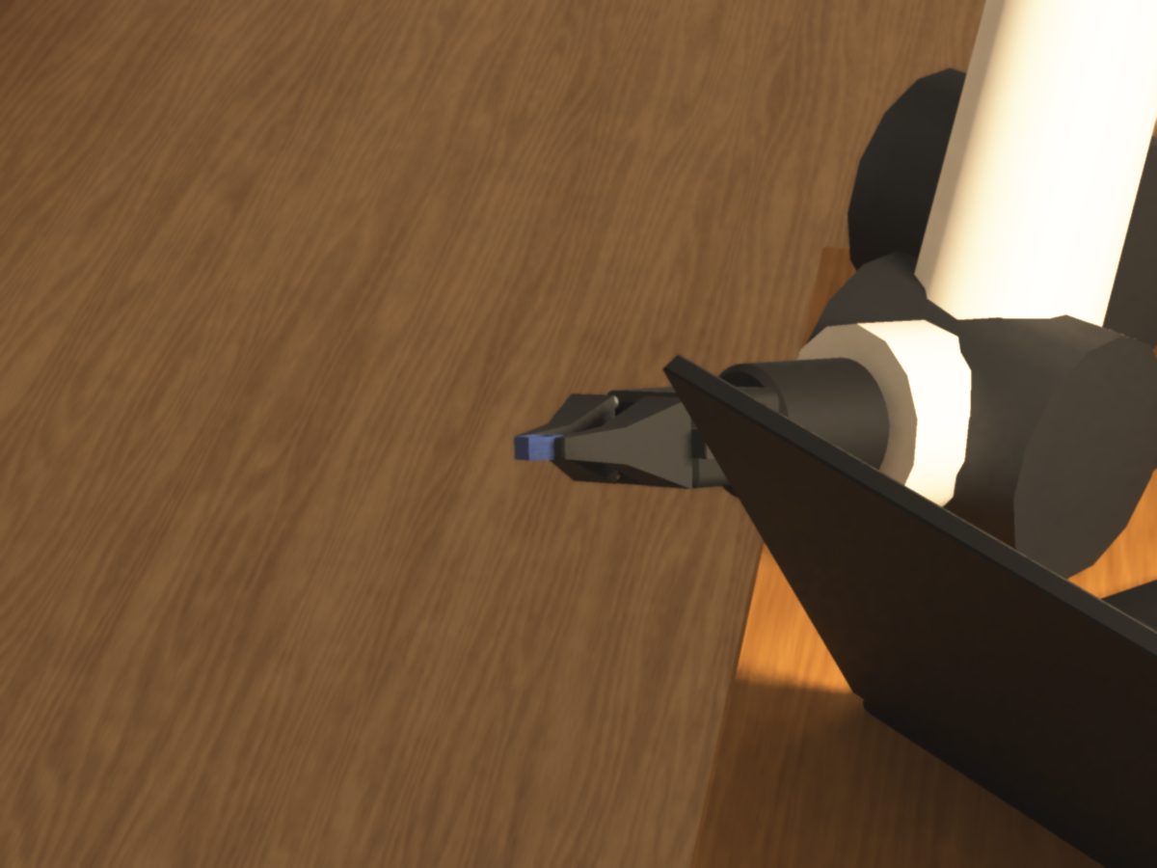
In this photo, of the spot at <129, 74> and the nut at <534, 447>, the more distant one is the spot at <129, 74>.
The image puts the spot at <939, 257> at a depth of 151 cm.
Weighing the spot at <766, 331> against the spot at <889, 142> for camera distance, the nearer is the spot at <889, 142>.
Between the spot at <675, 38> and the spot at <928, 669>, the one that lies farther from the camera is the spot at <675, 38>.
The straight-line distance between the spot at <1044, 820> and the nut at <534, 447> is 23 cm.
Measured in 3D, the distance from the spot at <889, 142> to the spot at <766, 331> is 211 cm.
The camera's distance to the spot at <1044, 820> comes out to 135 cm.
